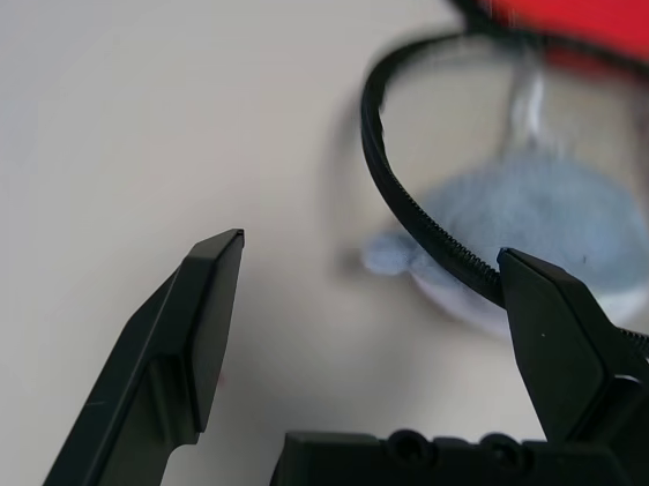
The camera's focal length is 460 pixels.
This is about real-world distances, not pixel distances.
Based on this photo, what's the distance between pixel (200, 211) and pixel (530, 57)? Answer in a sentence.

They're about 194 millimetres apart.

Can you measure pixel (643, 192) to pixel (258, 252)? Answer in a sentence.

I'd say 187 millimetres.

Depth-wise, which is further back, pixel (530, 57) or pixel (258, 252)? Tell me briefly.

Probably pixel (530, 57).

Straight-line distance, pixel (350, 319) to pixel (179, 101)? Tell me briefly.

143 millimetres

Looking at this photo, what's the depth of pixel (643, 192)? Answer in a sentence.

I'd estimate 215 millimetres.

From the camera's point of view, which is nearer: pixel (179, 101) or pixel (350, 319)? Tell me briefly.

Going with pixel (350, 319).

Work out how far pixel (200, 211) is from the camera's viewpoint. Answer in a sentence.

The camera is 215 millimetres from pixel (200, 211).

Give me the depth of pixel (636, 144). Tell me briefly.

Approximately 225 millimetres.

